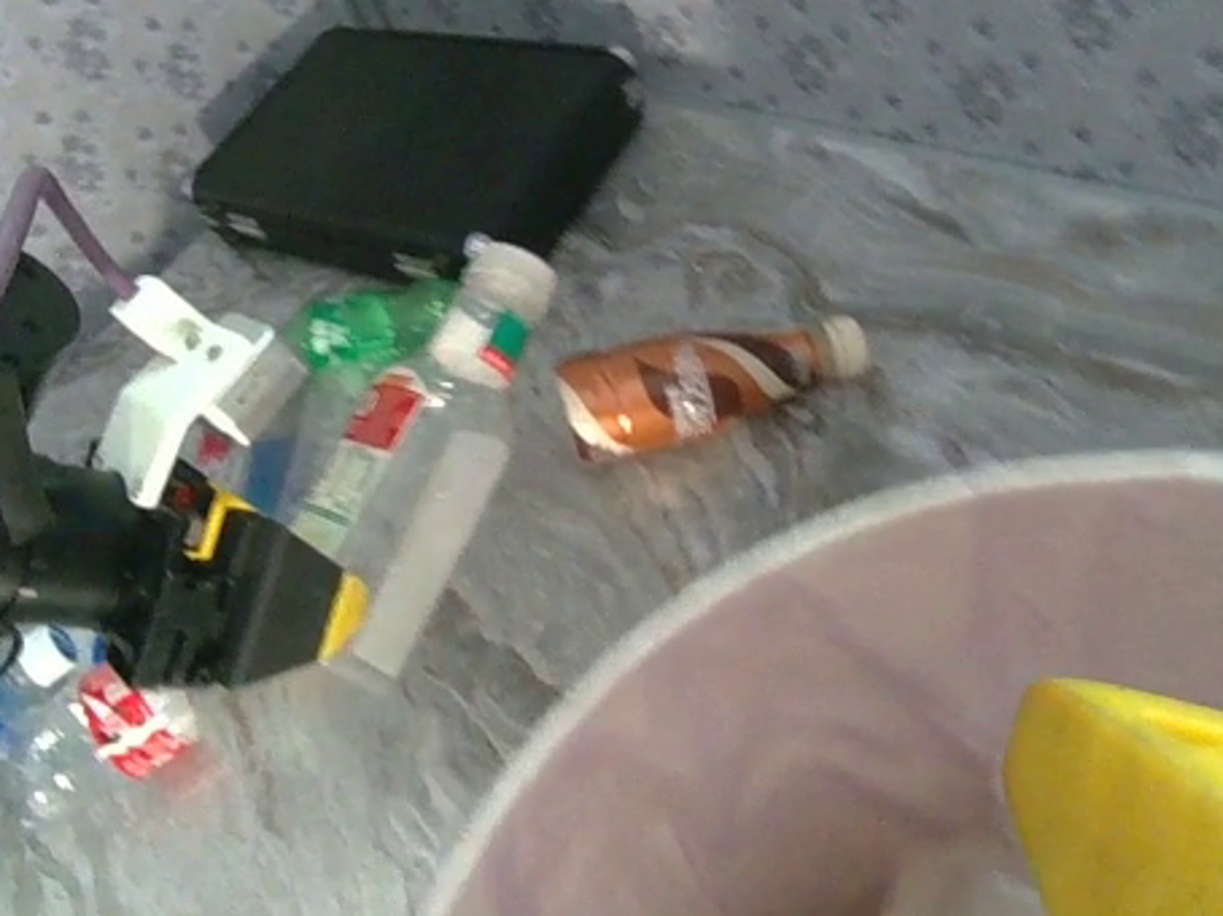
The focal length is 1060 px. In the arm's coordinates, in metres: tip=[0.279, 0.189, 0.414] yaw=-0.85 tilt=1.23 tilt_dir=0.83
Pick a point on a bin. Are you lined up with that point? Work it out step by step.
Bin: pixel (852, 637)
Going straight down, the gripper lands: below the picture
Error right in the picture ≈ 0.039 m
Error up in the picture ≈ 0.075 m
Picture right, in the arm's axes = (cos(yaw), sin(yaw)) = (cos(-0.85), sin(-0.85)) = (0.660, -0.751)
Picture up, in the arm's axes = (-sin(yaw), cos(yaw)) = (0.751, 0.660)
Move = error right × picture right + error up × picture up = 0.039 × (0.660, -0.751) + 0.075 × (0.751, 0.660) = (0.082, 0.020) m
New position = tip + move = (0.279, 0.189) + (0.082, 0.020) = (0.361, 0.209) m
Distance to move = √(0.082² + 0.020²) = 0.084 m
Lined up (within 0.02 m)? 0.084 ≥ 0.02, so no
